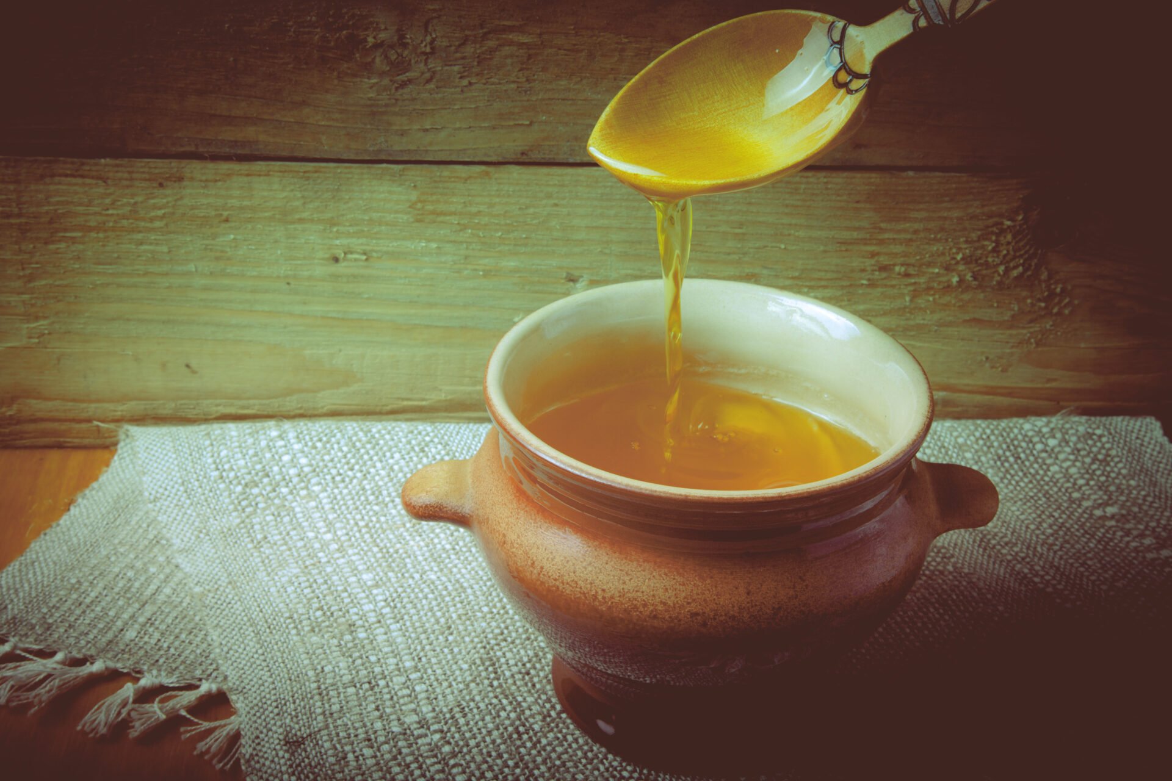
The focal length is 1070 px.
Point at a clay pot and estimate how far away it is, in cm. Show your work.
Location: (699, 547)
Edges: (412, 514), (984, 477)
Apparent size = √((984 − 412)² + (514 − 477)²) = 573 px
Physical size ≈ 14.6 cm
Depth = focal length × physical size / apparent size = 1070 × 14.6 / 573 = 27.3 cm
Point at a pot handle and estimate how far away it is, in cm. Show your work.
Location: (961, 495)
Edges: (920, 462), (988, 521)
Apparent size = √((988 − 920)² + (521 − 462)²) = 90 px
Physical size ≈ 2.5 cm
Depth = focal length × physical size / apparent size = 1070 × 2.5 / 90 = 29.7 cm
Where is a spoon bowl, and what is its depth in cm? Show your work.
Location: (729, 109)
Edges: (598, 160), (837, 64)
Apparent size = √((837 − 598)² + (160 − 64)²) = 258 px
Physical size ≈ 7.5 cm
Depth = focal length × physical size / apparent size = 1070 × 7.5 / 258 = 31.1 cm
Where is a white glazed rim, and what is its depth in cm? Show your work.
Location: (660, 490)
Edges: (484, 388), (931, 423)
Apparent size = √((931 − 484)² + (423 − 388)²) = 448 px
Physical size ≈ 11.1 cm
Depth = focal length × physical size / apparent size = 1070 × 11.1 / 448 = 26.5 cm
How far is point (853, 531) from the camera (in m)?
0.264
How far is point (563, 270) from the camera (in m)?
0.436
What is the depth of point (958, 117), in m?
0.389
